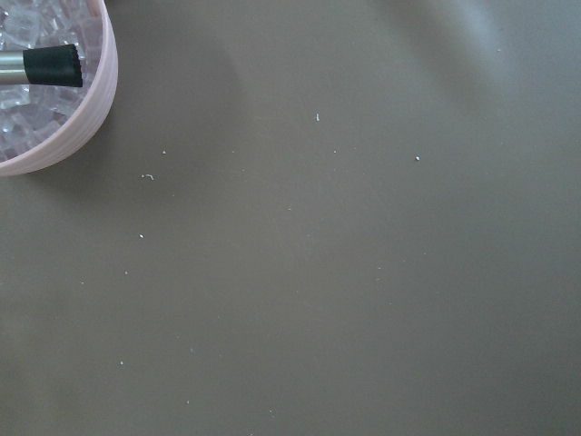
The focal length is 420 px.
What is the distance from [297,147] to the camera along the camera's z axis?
1.289ft

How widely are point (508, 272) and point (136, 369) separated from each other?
338mm

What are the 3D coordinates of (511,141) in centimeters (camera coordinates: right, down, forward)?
(20.8, -7.5, 39.8)

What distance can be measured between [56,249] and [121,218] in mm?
62

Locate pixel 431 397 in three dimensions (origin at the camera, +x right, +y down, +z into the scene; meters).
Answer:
(0.121, 0.152, 0.362)

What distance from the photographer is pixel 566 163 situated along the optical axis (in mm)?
395

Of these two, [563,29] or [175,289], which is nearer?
[175,289]

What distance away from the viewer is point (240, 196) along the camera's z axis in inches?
15.15

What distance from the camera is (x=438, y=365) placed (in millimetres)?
366

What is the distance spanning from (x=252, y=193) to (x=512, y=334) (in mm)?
262

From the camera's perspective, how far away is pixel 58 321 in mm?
366

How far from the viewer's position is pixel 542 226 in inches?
15.19

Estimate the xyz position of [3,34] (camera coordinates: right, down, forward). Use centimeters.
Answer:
(-23.4, -15.1, 34.0)

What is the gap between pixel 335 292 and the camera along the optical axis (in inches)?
14.71

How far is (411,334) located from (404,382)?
4.1 centimetres

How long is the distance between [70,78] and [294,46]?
0.201 metres

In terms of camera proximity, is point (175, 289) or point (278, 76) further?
point (278, 76)

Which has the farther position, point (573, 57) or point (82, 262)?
point (573, 57)

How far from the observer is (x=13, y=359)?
36.0 cm

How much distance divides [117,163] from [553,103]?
0.416 metres

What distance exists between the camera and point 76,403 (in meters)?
0.356
